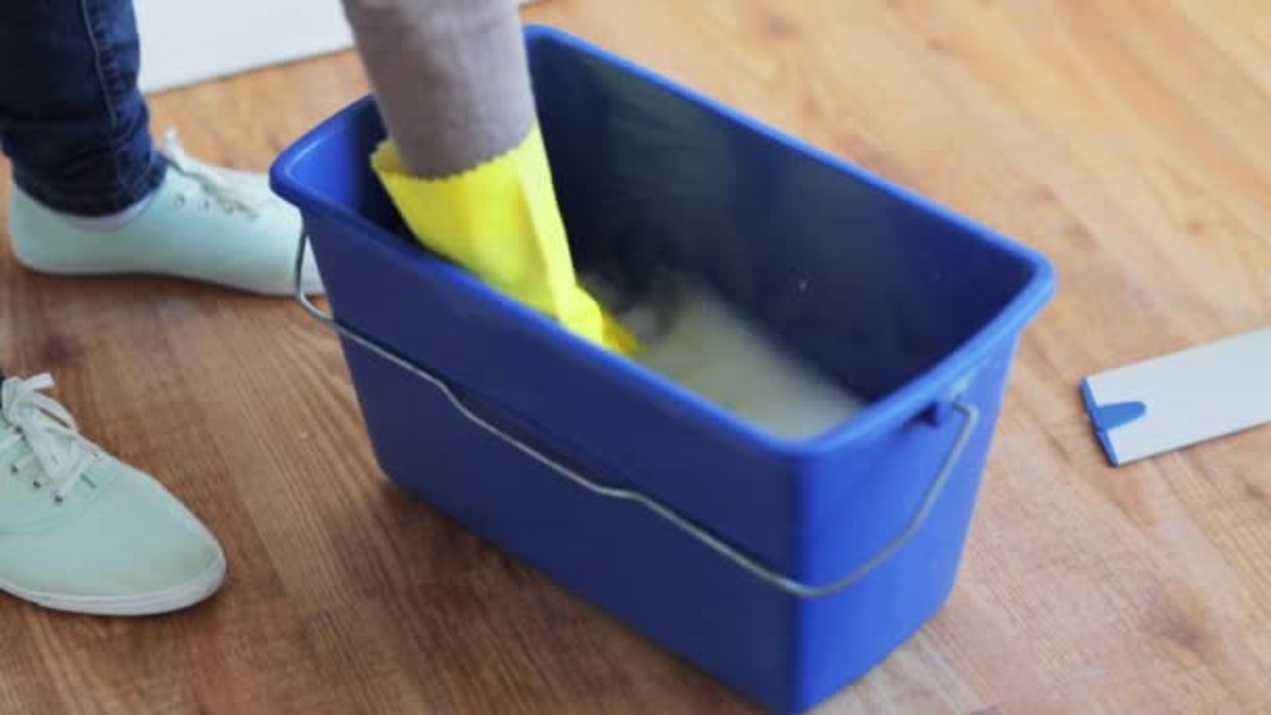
I'm wondering how far the yellow rubber glove at pixel x=504, y=233 is from the metal bucket handle at pixel x=646, y=498.
Answer: Close to 0.19m.
Depth reading at the metal bucket handle at pixel x=646, y=498?
Answer: Maybe 1.58m.
For this image, is the yellow rubber glove at pixel x=504, y=233 less than 3m away from the camera?
Answer: Yes.
Estimate depth: pixel x=13, y=343.
Answer: I'd say 1.99m.
Camera-wise, pixel x=853, y=509 or pixel x=607, y=141, which is closer?
Answer: Looks like pixel x=853, y=509.
How much distance separates the camera from pixel x=440, y=170?
Answer: The depth is 1.55m.
